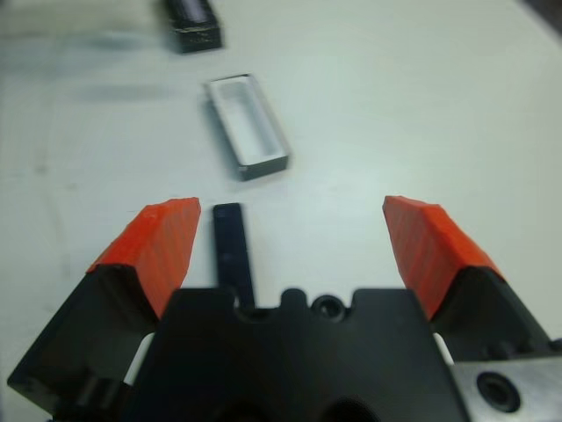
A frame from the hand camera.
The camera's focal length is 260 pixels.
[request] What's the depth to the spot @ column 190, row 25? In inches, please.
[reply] about 10.5 inches
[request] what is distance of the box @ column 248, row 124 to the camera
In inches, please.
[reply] about 10.2 inches
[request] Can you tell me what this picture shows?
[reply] A gripper with two orange-tipped fingers is held over a pale surface with a shallow open box and a couple of dark objects on it.
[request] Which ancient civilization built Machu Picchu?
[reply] The Inca
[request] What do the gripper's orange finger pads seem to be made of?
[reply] They look like they are made of plastic or rubber.
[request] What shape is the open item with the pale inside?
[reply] It is a rectangular, shallow tray-like shape.
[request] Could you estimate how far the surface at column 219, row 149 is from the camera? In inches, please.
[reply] about 9.9 inches
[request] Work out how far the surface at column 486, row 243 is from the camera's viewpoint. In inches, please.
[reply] about 9.7 inches
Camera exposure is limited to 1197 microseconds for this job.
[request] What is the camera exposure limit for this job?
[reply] 1197 microseconds
